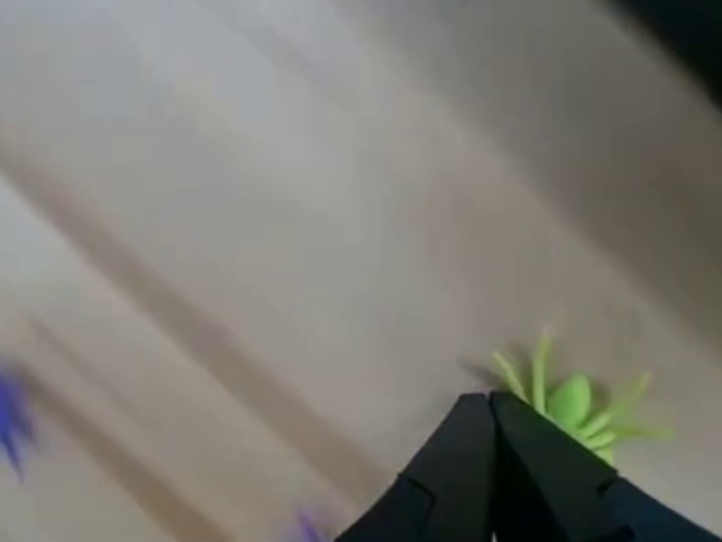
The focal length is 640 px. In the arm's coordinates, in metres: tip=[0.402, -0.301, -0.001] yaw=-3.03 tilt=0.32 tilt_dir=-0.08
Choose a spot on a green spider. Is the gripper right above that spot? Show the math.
Green spider: at (595, 431)
Spot straight below the gripper: (498, 419)
Gap right in the picture ≈ 0.016 m
Gap up in the picture ≈ 0.000 m
Picture right, in the arm's axes = (cos(yaw), sin(yaw)) = (cos(-3.03), sin(-3.03)) = (-0.994, -0.111)
Picture up, in the arm's axes = (-sin(yaw), cos(yaw)) = (0.111, -0.994)
Move = gap right · picture right + gap up · picture up = 0.016 · (-0.994, -0.111) + 0.000 · (0.111, -0.994) = (-0.016, -0.002) m
Goal = tip + move = (0.402, -0.301) + (-0.016, -0.002) = (0.386, -0.303) m
Length of the move = √((-0.016)² + (-0.002)²) = 0.016 m
Lined up (within 0.02 m)? 0.016 < 0.02, so yes
